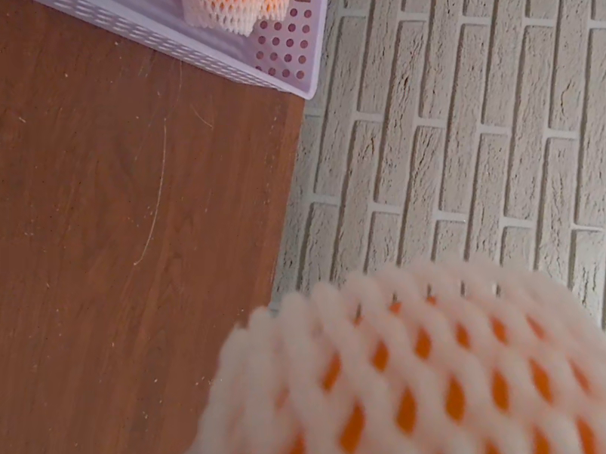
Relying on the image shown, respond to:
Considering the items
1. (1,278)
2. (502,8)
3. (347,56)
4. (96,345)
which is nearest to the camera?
(1,278)

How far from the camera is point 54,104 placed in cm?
37.5

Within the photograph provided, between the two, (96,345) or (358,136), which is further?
(358,136)

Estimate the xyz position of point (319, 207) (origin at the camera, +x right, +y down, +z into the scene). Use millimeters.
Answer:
(28, -27, 730)

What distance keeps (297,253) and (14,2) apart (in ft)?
1.507

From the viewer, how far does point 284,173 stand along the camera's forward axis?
0.669 meters

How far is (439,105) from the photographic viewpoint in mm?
666

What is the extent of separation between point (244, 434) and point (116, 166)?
38.2 cm

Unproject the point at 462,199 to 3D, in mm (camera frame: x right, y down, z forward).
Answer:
(211, -32, 648)

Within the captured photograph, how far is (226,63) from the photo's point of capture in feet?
1.282

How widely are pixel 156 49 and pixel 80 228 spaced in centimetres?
13.9

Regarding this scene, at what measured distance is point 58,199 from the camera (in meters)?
0.391

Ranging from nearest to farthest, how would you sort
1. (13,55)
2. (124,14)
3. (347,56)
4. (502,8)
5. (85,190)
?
(124,14) < (13,55) < (85,190) < (502,8) < (347,56)

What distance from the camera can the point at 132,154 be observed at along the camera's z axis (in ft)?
1.447

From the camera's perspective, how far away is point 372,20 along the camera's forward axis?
712 mm

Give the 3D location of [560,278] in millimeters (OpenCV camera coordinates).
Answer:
(321, 64, 593)

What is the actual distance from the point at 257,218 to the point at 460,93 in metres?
0.303

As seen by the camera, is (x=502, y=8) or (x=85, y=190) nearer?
(x=85, y=190)

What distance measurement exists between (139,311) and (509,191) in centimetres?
42.7

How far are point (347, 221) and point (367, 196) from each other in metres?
0.041

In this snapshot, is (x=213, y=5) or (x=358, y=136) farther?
(x=358, y=136)

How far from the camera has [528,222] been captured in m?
0.611

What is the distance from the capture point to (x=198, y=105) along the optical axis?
0.498 meters
